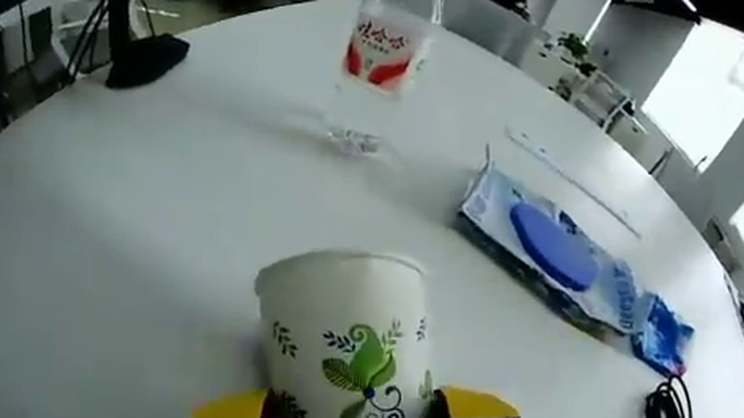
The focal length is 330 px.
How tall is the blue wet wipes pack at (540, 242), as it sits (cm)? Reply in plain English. In this pose, the height of the blue wet wipes pack at (540, 242) is 2.4 cm.
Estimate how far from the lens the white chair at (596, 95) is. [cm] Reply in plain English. The white chair at (596, 95) has a depth from the camera of 228.0 cm.
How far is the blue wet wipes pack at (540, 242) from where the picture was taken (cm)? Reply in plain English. Along the camera's viewing axis, the blue wet wipes pack at (540, 242) is 24.8 cm out.
